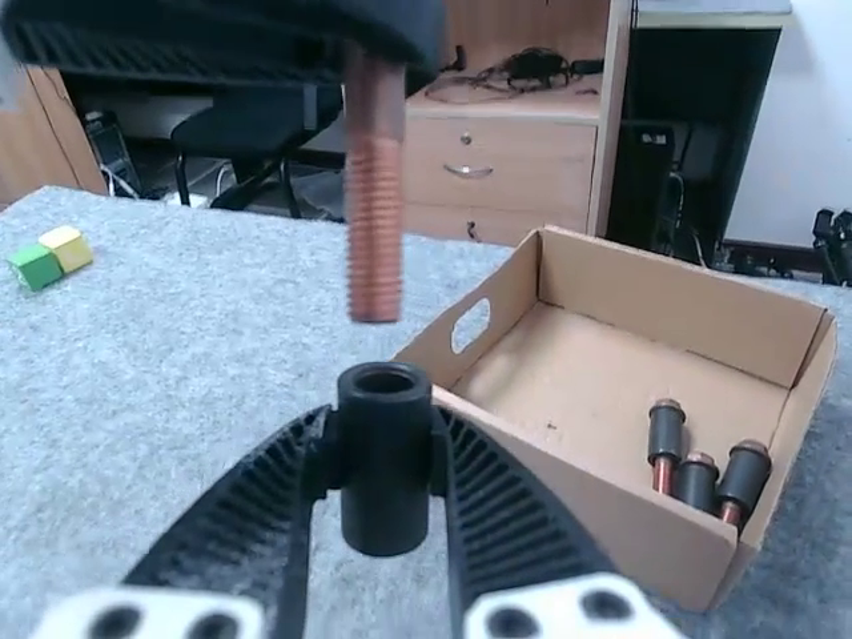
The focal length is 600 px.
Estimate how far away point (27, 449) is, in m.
0.396
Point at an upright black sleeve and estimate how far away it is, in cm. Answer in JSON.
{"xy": [385, 459], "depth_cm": 12.3}
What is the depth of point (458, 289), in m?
0.473
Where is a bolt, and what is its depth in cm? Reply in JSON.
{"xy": [372, 200], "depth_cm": 10.9}
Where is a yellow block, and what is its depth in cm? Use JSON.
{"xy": [72, 252], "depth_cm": 57.2}
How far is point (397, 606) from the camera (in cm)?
29.1
